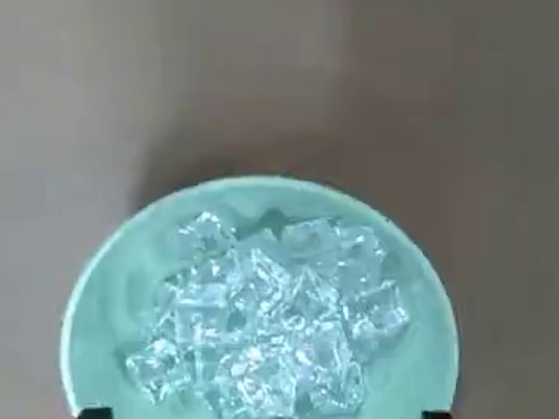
What's the camera's distance to the spot at (37, 208)? Reply in plain English.
Roughly 9.8 inches.

I need to know if the spot at (369, 24) is closer than 12 inches to the camera. (Y/N)
Y

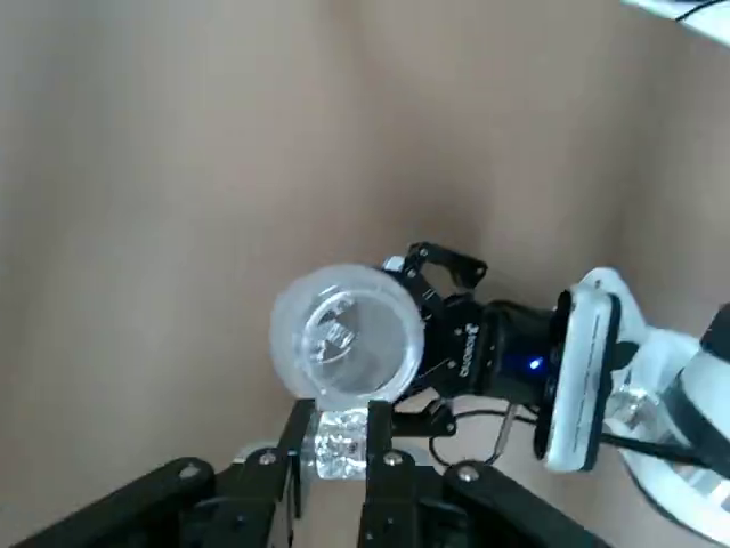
What's the camera's distance to the spot at (329, 383)? Reply in plain English.
Roughly 8.0 inches.

I need to know if the spot at (188, 443) is closer than 40 inches to the camera. (Y/N)
Y

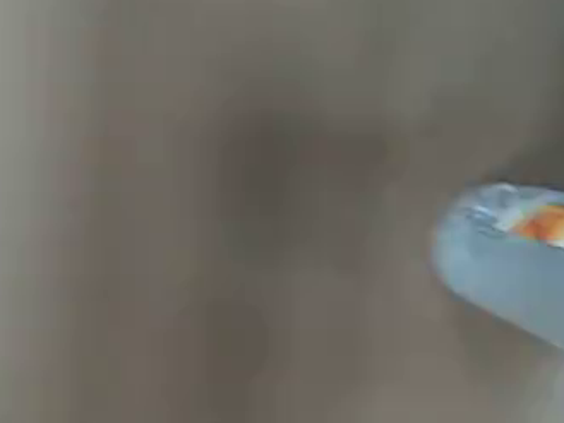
What's the camera's distance to the spot at (525, 5)? Reply in plain English.
Roughly 19.4 inches.

I need to know if the spot at (287, 57) is closer than 30 inches to the camera. (Y/N)
Y

